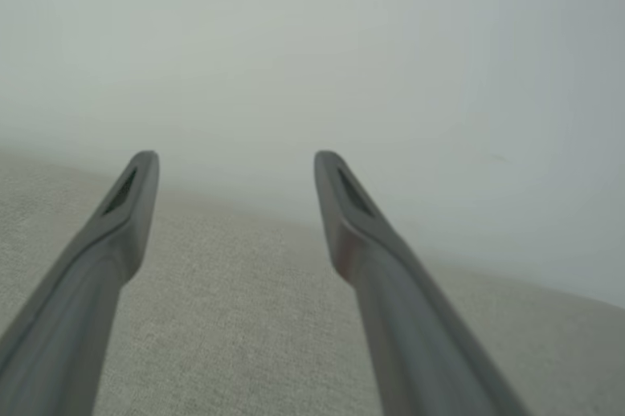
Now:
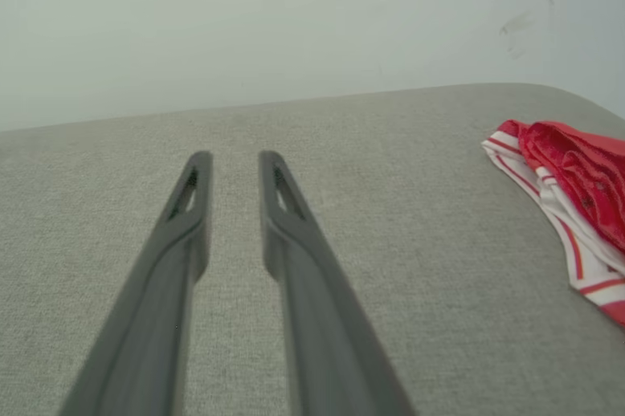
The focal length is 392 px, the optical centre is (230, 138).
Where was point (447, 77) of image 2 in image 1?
[555, 259]
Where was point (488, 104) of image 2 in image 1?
[616, 363]
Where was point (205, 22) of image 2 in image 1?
[287, 111]
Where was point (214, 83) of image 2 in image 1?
[277, 175]
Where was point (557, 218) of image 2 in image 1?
out of view
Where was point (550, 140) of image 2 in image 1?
out of view
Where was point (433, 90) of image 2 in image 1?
[543, 303]
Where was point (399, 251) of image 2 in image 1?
out of view
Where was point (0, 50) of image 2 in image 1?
[75, 72]
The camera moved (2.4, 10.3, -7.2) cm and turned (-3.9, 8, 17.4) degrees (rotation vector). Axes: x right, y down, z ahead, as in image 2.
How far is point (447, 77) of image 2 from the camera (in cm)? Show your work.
In image 1: (555, 259)
Lens distortion: too large to triangulate
Estimated depth ≈ 65.3 cm
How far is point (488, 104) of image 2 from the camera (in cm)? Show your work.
In image 1: (616, 363)
Lens distortion: too large to triangulate
Estimated depth ≈ 42.1 cm
